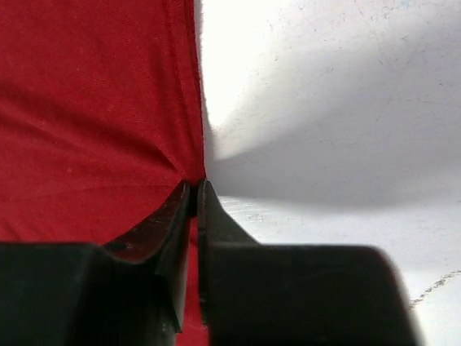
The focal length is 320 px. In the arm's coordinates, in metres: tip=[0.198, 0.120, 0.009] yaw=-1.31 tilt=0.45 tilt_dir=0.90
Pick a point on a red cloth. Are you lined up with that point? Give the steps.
Red cloth: at (71, 119)
Spot straight below the gripper: (197, 184)
Error right in the image ≈ -0.060 m
Error up in the image ≈ 0.028 m
Image right, in the arm's axes = (cos(yaw), sin(yaw)) = (cos(-1.31), sin(-1.31)) = (0.258, -0.966)
Image up, in the arm's axes = (-sin(yaw), cos(yaw)) = (0.966, 0.258)
Move = error right · image right + error up · image up = -0.060 · (0.258, -0.966) + 0.028 · (0.966, 0.258) = (0.012, 0.065) m
Goal = tip + move = (0.198, 0.120) + (0.012, 0.065) = (0.210, 0.185) m
Length of the move = √(0.012² + 0.065²) = 0.066 m
Lined up (within 0.02 m)? 0.066 ≥ 0.02, so no
